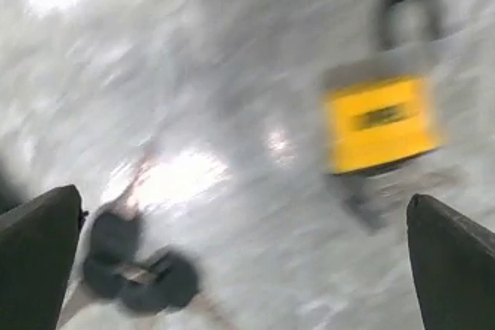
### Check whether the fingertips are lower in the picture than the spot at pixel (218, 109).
Yep.

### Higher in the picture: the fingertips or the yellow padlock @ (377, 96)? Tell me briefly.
The yellow padlock @ (377, 96) is higher in the picture.

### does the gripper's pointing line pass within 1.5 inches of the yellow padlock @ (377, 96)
Nope.

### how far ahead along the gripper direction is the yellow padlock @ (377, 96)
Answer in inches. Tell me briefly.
About 3.8 inches, forward only.

